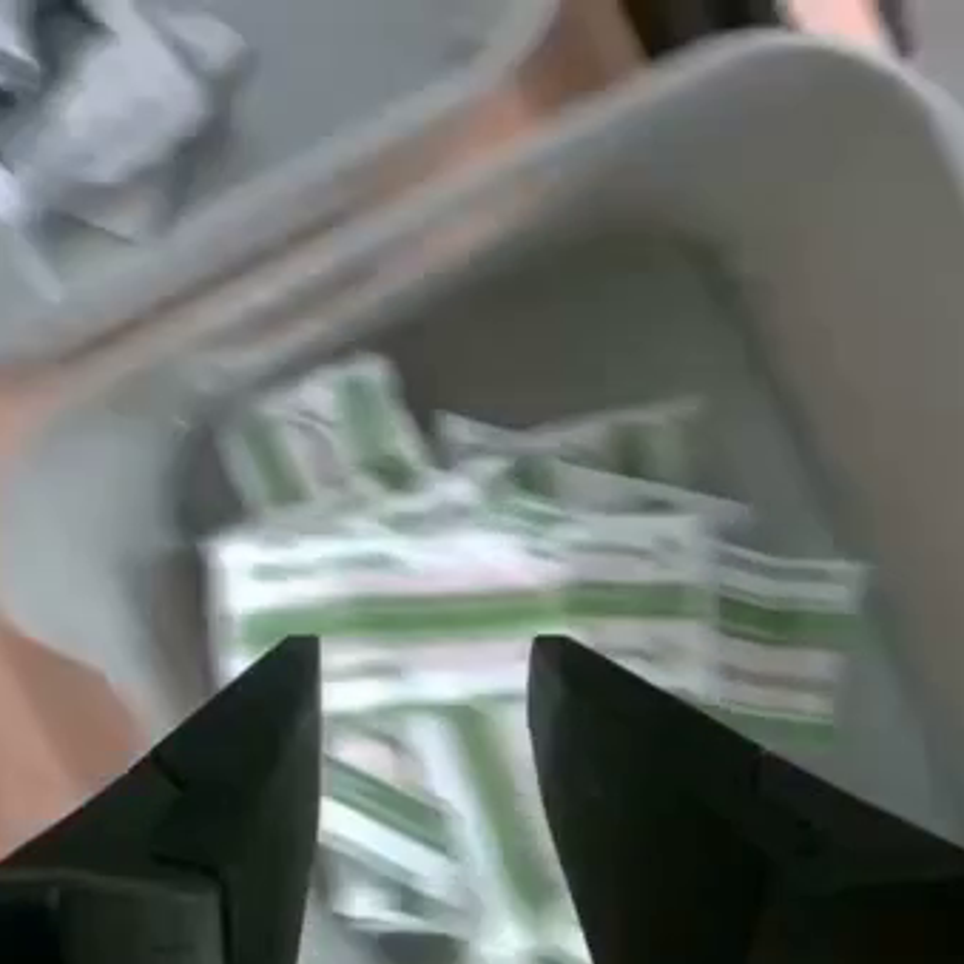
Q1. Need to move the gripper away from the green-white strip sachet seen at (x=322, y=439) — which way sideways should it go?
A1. right

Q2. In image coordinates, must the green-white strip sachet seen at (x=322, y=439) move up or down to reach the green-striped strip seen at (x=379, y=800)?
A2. down

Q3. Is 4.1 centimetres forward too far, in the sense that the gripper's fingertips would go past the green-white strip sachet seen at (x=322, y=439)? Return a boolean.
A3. false

